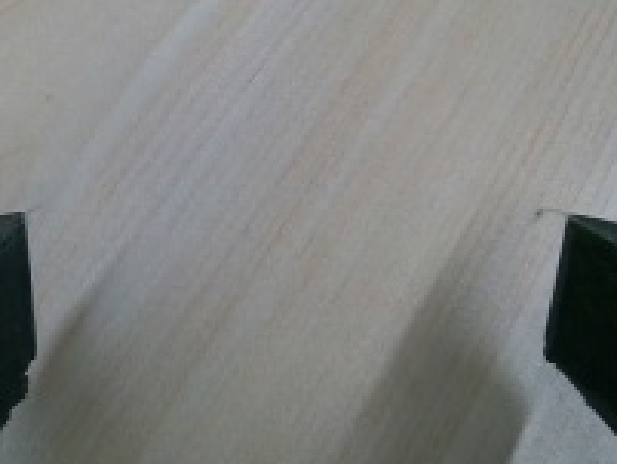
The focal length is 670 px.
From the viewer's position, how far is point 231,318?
0.112m

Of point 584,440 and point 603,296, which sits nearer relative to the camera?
point 603,296

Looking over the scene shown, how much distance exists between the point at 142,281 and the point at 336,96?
0.051m

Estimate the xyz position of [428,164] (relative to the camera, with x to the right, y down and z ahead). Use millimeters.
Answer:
(22, -13, 127)

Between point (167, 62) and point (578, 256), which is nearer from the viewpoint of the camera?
point (578, 256)

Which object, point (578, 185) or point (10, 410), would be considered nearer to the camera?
point (10, 410)

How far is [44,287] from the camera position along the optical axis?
11.0cm

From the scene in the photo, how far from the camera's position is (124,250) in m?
0.114

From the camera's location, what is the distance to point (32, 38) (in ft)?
0.415

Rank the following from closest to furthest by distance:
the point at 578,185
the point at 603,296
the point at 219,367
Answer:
the point at 603,296 < the point at 219,367 < the point at 578,185

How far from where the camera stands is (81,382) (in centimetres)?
10.5

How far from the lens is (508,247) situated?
0.403 ft

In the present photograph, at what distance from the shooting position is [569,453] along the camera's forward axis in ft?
0.366

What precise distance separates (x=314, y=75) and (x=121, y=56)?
0.038m

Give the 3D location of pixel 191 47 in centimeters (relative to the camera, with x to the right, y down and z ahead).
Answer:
(-2.3, -3.7, 13.0)

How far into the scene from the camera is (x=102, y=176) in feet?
0.387

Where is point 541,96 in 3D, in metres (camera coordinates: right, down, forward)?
(0.045, -0.027, 0.135)

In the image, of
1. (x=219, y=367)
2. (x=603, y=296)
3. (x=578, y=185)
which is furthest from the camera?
(x=578, y=185)

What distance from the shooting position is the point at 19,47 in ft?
0.411

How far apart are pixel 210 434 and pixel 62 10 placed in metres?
0.088

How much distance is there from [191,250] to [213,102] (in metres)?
0.030

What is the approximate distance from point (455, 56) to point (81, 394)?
9.5 cm
